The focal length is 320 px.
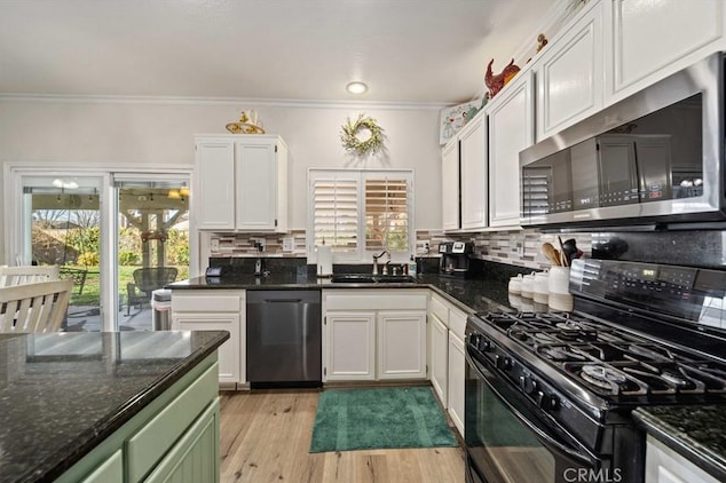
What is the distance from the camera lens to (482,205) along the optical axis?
2.27m

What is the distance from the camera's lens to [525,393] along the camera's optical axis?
1.00 metres

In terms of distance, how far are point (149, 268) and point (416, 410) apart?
2.85m

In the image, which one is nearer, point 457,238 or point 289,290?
point 289,290

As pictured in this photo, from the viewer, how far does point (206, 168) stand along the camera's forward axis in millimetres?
2843

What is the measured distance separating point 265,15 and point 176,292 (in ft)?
6.84

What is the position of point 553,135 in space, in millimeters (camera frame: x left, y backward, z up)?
(-844, -1438, 470)

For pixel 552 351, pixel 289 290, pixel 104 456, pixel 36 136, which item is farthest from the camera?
pixel 36 136

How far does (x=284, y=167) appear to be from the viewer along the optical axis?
310cm

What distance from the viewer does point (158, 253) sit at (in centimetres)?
325

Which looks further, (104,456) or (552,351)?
(552,351)

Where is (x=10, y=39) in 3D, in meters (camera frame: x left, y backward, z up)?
(2.46, -2.27, 1.41)

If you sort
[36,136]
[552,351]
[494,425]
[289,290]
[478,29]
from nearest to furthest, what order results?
[552,351], [494,425], [478,29], [289,290], [36,136]

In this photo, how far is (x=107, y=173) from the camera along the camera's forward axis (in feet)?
10.4

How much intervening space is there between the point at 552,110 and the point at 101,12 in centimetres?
268

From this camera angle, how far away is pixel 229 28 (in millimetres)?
2138

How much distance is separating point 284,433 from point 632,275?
2.08 m

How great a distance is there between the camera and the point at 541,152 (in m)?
1.49

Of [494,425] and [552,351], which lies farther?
[494,425]

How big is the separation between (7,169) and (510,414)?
4604 mm

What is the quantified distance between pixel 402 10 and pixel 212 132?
2172 mm

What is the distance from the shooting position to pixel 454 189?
285 centimetres

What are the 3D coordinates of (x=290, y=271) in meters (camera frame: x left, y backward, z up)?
(0.73, -3.27, -0.31)
